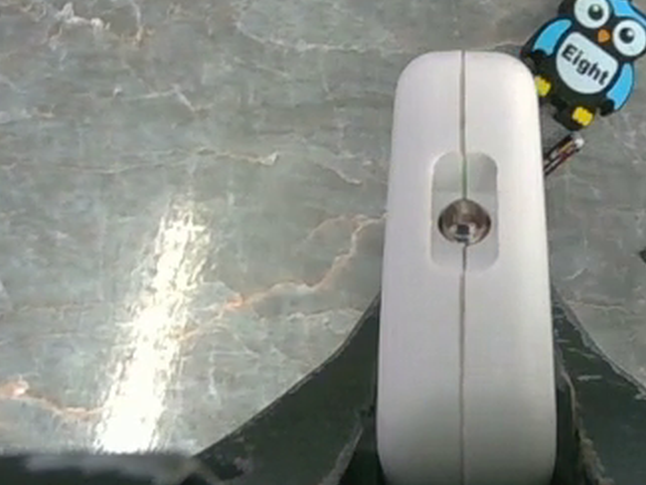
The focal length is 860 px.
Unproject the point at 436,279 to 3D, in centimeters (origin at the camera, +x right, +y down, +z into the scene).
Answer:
(1.2, 0.4, 8.7)

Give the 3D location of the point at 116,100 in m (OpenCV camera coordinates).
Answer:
(-0.090, -0.064, 0.402)

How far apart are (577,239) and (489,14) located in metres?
0.119

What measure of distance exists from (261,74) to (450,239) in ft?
1.074

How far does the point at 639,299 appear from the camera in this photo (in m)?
0.409

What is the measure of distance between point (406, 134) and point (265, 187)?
1.016ft

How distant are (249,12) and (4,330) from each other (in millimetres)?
175

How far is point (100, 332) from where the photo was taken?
1.312ft

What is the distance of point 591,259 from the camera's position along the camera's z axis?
0.409 meters

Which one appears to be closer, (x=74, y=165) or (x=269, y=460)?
(x=269, y=460)

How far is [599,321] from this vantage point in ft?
1.340

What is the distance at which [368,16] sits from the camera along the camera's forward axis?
0.407 m

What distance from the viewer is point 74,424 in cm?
39.9

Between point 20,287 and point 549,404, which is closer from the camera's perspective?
point 549,404

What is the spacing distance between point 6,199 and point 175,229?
0.071 m

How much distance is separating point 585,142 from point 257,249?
16.7 cm

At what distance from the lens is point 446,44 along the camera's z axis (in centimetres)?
40.8

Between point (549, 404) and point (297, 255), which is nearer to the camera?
point (549, 404)

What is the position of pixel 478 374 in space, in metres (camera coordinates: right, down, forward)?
(0.015, 0.013, 0.084)

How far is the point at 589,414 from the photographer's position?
0.312 feet

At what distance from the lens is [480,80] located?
0.314 ft
